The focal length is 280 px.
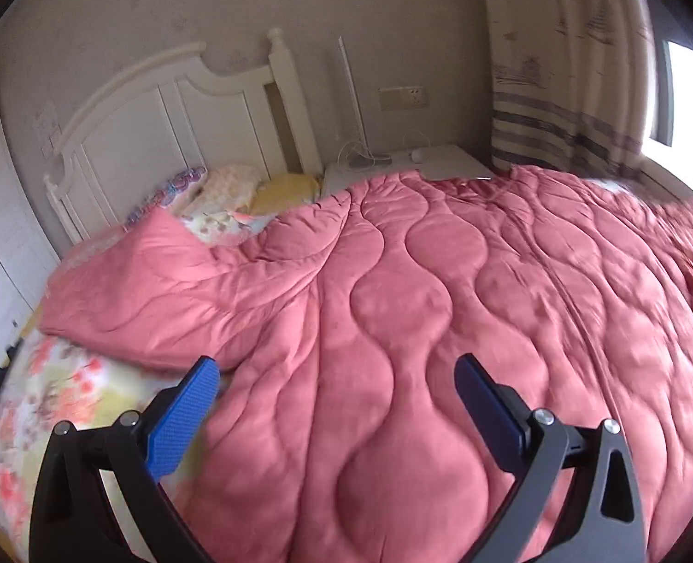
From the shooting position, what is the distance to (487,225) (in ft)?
0.872

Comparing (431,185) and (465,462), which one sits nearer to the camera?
(465,462)

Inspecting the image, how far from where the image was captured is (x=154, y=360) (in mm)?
183

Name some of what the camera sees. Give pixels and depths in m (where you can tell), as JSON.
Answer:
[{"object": "striped curtain", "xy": [568, 90]}, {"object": "white headboard", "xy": [154, 127], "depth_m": 0.815}, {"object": "nightstand", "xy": [430, 159], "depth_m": 0.860}, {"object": "large pink quilted coat", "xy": [430, 307], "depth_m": 0.202}]

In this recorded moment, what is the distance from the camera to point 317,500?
0.374 feet

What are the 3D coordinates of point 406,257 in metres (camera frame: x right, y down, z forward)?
(0.053, -0.021, 0.249)

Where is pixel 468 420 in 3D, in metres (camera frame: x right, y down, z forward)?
(0.067, 0.076, 0.132)

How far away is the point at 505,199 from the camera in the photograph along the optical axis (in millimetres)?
293

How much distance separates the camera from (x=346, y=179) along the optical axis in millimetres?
851

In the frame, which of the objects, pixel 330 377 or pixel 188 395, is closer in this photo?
pixel 188 395

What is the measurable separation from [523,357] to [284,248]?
23.5 cm

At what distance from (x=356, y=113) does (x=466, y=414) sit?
96.1 cm

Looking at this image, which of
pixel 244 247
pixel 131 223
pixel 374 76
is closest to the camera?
pixel 244 247

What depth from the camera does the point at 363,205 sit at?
12.81 inches

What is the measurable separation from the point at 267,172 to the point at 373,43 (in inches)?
24.85

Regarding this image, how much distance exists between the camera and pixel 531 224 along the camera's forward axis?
0.828 ft

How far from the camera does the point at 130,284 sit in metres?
0.201

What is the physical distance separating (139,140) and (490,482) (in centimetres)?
136.1
